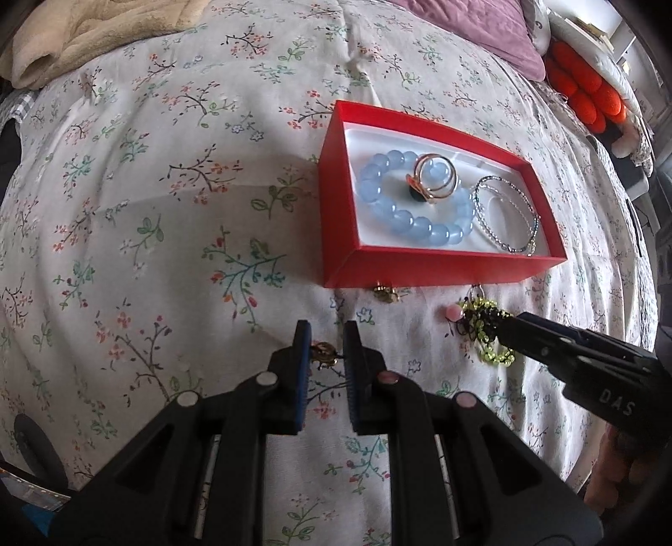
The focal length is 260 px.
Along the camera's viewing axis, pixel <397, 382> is 7.5 cm out.
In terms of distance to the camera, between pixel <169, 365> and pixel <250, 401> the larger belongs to pixel <169, 365>.
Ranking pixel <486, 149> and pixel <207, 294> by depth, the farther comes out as pixel <486, 149>.
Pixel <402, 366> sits 14.1 cm from the camera.
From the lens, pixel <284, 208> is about 14.8 cm away.
